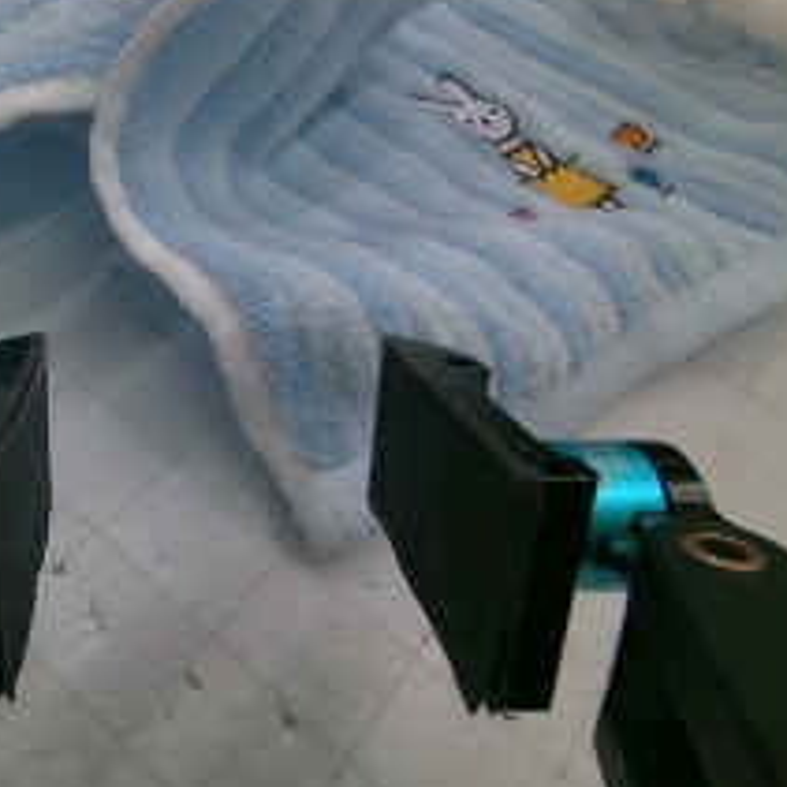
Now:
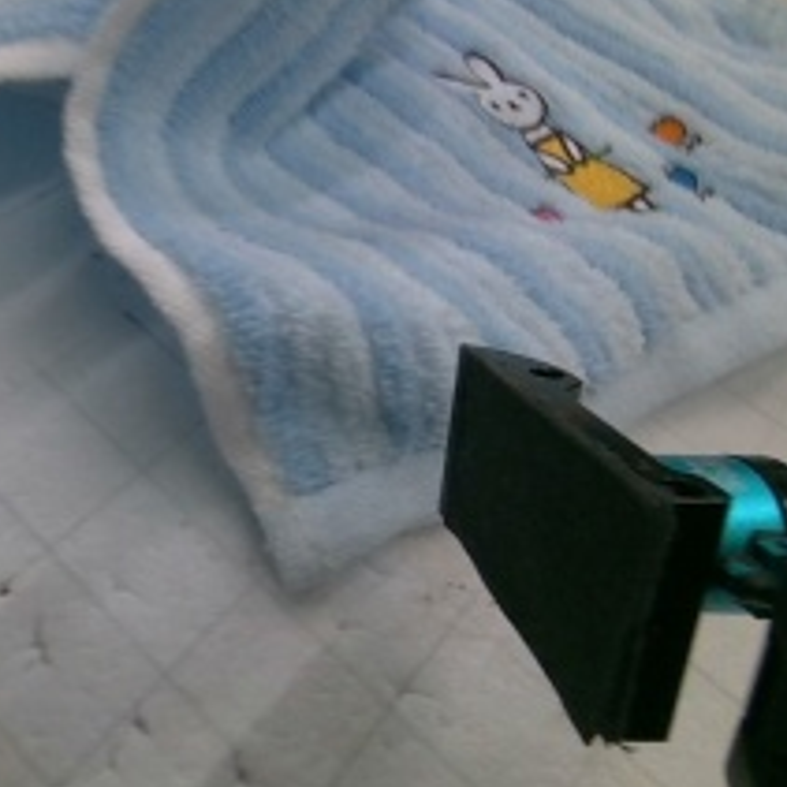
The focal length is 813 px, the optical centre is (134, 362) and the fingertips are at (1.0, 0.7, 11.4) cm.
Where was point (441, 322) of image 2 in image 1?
[436, 309]
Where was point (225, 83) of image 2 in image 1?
[227, 111]
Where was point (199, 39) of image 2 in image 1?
[203, 71]
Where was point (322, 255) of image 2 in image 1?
[326, 255]
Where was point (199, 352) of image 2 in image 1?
[225, 343]
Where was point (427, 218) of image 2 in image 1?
[415, 223]
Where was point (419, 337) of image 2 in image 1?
[417, 323]
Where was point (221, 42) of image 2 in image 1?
[223, 74]
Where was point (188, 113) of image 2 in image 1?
[195, 139]
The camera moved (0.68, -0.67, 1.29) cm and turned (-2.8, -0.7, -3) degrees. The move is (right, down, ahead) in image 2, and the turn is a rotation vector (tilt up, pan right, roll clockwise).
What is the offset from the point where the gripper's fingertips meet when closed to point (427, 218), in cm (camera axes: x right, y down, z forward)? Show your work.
Same point in image 1: (415, 223)
Lens distortion: small, but the point shifts too little to triangulate reliably
Depth by eye ≈ 17.3 cm
Right of the camera = (x - centre x) × depth / focal length = (427 - 134) × 17.3 / 813 = 6.2 cm
Down from the camera = (y - centre y) × depth / focal length = (218 - 362) × 17.3 / 813 = -3.1 cm
Offset = (right, down, depth) - fingertips = (6.2, -3.1, 17.3) - (1.0, 0.7, 11.4) = (5.2, -3.8, 5.9) cm
Is that point where the fingertips would close? no
